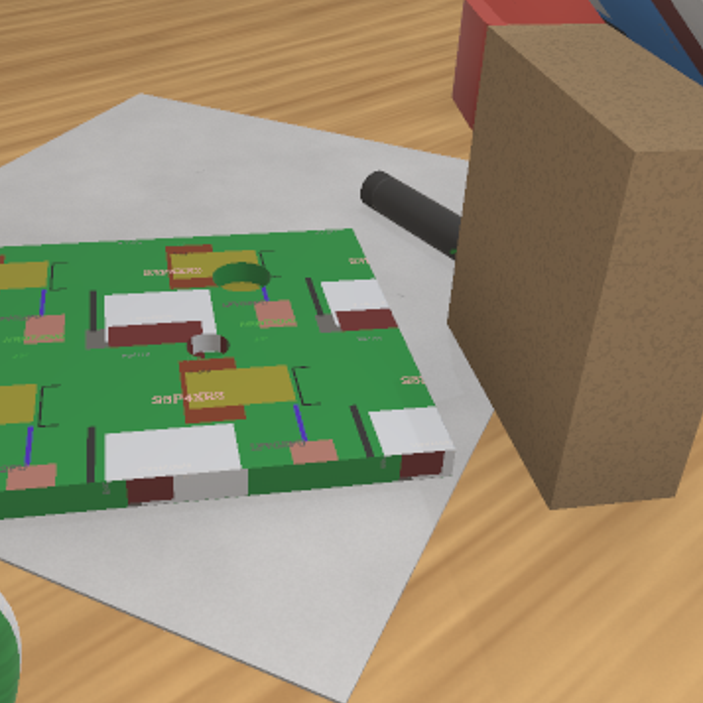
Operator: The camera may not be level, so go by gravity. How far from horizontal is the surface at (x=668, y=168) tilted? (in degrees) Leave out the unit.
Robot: 90
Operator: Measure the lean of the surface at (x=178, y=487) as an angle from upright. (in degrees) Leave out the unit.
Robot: 0
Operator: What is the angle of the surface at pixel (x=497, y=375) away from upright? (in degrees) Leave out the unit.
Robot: 0
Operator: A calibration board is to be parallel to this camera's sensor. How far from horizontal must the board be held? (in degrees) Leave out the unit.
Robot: 56
